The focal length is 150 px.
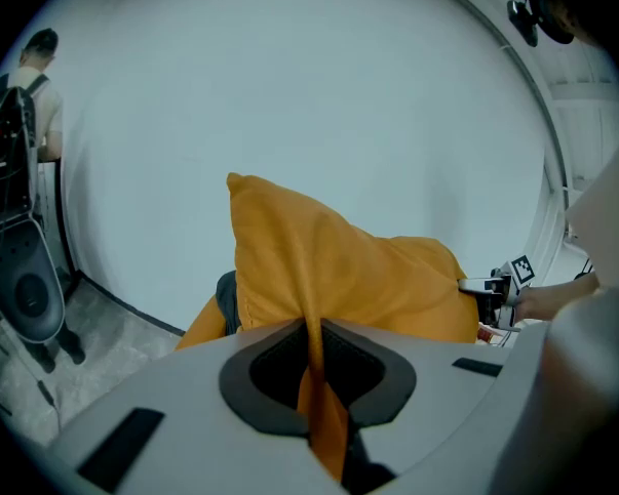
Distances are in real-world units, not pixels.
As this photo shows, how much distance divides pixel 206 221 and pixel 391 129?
0.702 metres

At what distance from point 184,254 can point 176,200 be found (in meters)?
0.213

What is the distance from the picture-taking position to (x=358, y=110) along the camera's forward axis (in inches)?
14.91

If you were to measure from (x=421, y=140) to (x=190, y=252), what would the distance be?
0.955 metres

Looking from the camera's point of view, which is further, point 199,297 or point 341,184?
point 199,297

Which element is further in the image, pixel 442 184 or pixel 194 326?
pixel 442 184

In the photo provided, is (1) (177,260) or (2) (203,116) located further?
(1) (177,260)

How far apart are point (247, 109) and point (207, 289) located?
0.684 m

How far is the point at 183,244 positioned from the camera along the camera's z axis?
1.639 ft

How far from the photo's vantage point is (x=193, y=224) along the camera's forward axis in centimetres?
47.6

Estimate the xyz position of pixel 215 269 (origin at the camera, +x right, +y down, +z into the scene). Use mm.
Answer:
(-365, 85, 542)

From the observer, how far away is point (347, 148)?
425 millimetres

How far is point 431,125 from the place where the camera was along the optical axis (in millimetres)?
391

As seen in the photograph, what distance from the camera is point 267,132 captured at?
39.4 centimetres

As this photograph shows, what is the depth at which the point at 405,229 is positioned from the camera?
53.1cm

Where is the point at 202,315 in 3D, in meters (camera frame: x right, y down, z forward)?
(-0.358, 0.230, 0.437)

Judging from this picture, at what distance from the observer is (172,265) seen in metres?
0.529
